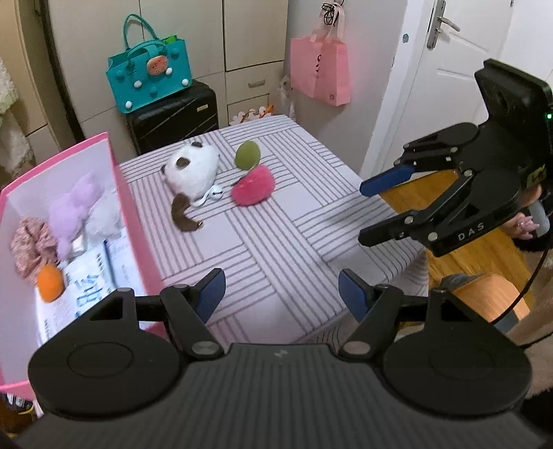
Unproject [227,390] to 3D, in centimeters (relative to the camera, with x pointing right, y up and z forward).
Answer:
(-1.0, -3.5, 4.2)

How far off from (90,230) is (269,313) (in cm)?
24.3

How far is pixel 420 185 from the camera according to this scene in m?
1.392

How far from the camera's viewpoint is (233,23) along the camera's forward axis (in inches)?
35.04

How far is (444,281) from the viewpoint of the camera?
85.6cm

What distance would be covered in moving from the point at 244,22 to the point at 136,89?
1.909 ft

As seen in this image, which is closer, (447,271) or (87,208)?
(87,208)

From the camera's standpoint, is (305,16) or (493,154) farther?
(305,16)

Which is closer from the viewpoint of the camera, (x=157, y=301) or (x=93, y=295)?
(x=157, y=301)

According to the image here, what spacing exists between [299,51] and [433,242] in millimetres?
1085

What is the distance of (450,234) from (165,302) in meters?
0.162

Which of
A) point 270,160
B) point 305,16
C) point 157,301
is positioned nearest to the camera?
point 157,301

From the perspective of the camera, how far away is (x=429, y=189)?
1.381 metres

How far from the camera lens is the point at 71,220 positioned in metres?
0.251

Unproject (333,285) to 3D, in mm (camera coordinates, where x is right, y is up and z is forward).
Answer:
(63, -83, 288)

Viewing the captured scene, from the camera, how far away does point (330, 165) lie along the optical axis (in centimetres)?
42.9

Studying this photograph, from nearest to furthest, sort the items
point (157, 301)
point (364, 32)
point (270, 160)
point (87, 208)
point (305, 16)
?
point (157, 301)
point (87, 208)
point (270, 160)
point (364, 32)
point (305, 16)

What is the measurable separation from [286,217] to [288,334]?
15.7 cm

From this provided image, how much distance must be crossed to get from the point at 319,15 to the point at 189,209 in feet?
3.173

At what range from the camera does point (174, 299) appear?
0.307 ft

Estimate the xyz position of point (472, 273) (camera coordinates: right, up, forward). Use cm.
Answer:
(99.3, -30.8, 102.8)

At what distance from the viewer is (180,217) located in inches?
12.55

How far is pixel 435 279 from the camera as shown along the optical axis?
1.014 meters
